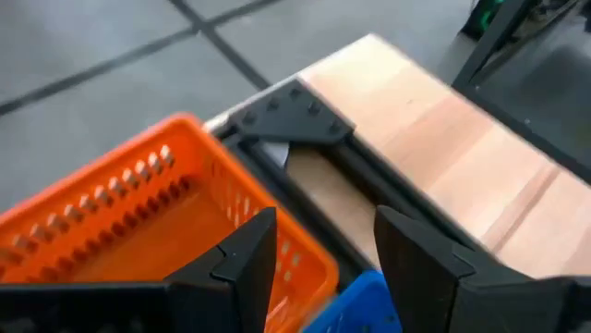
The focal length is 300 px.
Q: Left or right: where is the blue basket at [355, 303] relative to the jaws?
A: Right
